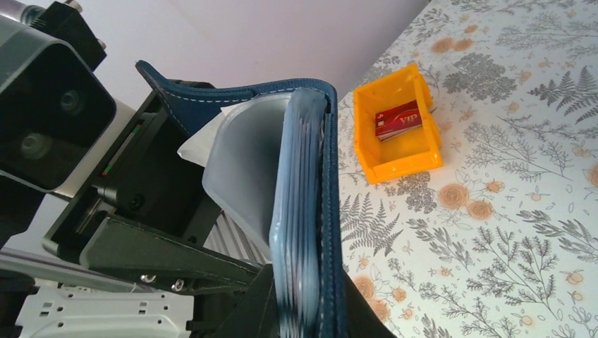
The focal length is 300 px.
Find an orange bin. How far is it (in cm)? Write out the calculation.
Location: (385, 165)
Endpoints: (354, 134), (429, 114)
Apparent size = sqrt((429 - 354)**2 + (134 - 114)**2) = 78 px
True size ~ 12.2 cm
Distance from the camera = focal length * true size / apparent size = 300 * 12.2 / 78 = 46.9 cm
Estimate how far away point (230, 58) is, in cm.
57.9
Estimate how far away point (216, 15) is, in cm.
53.2
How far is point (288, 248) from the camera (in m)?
0.07
